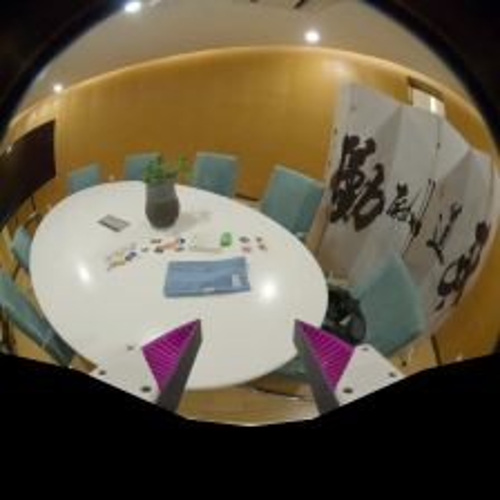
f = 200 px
right or left: where does the small dark pot at (161, 210) have to go to get to the white folding screen at (402, 202)? right
Seen from the wrist camera, is moving the folded blue towel at (206, 275) toward the white folding screen at (402, 202) a move to the right or to the left? right
